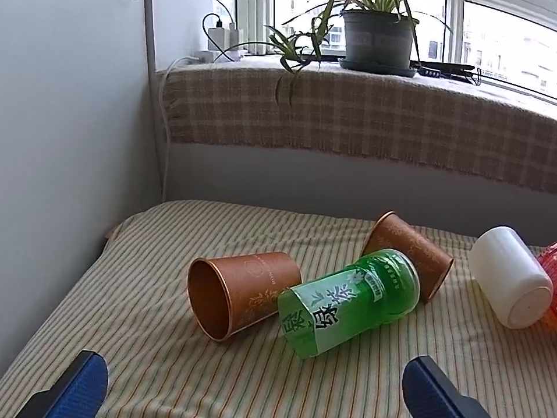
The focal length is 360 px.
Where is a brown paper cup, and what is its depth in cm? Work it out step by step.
Location: (232, 293)
Opposite edges: (242, 256), (248, 326)
Apparent size = √((248 − 242)² + (326 − 256)²) = 70 px
Physical size ≈ 5.7 cm
Depth = focal length × physical size / apparent size = 360 × 5.7 / 70 = 29.3 cm
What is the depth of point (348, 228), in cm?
46.4
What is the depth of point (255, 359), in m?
0.287
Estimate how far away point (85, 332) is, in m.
0.311
